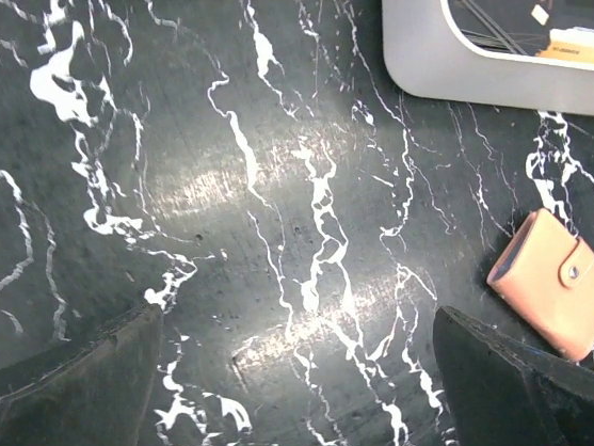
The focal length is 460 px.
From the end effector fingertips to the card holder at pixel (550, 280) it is 28.2 cm.
